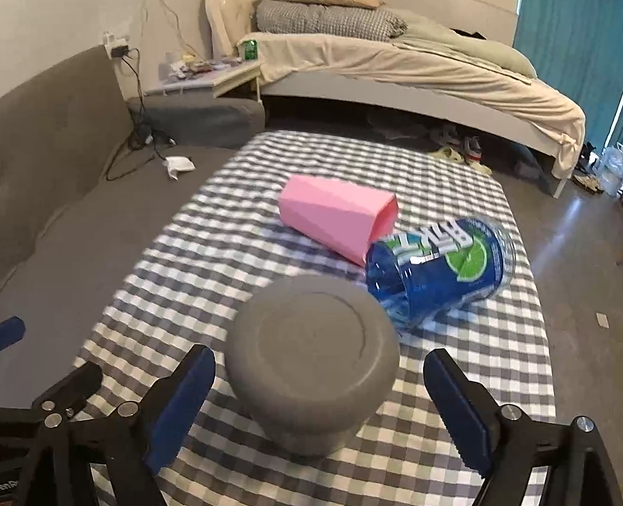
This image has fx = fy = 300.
[request] Seen from the camera, which is farther off, the pink cup at x=337, y=217 or the blue printed cup at x=440, y=270?
[reply] the pink cup
[request] Now determine: the checked tablecloth at x=235, y=214 or the point at x=323, y=405, which is farther from the camera?
[reply] the checked tablecloth at x=235, y=214
[request] what depth is the grey cup at x=314, y=361 at
Report lengths in metres.
[reply] 0.097 m
